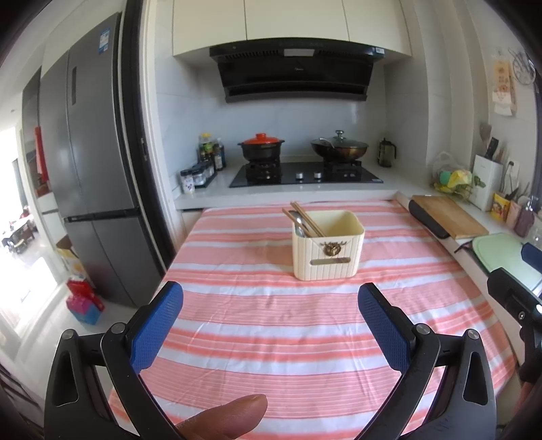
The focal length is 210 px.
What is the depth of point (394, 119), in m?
1.074
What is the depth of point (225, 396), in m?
0.253
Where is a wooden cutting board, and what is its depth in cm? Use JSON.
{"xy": [444, 211], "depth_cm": 58.3}
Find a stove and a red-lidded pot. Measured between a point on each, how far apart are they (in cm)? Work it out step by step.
Stove: pixel (264, 173), depth ≈ 106.8 cm
Red-lidded pot: pixel (260, 149), depth ≈ 101.8 cm
Difference in the image plane ≈ 12.0 cm
Depth difference = 106.8 - 101.8 = 5.0 cm
Distance = √(difference in the image plane² + depth difference²) = √(12.0² + 5.0²) = 13.0 cm
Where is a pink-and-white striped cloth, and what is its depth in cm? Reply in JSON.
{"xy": [253, 329], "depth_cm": 38.3}
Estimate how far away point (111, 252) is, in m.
1.008
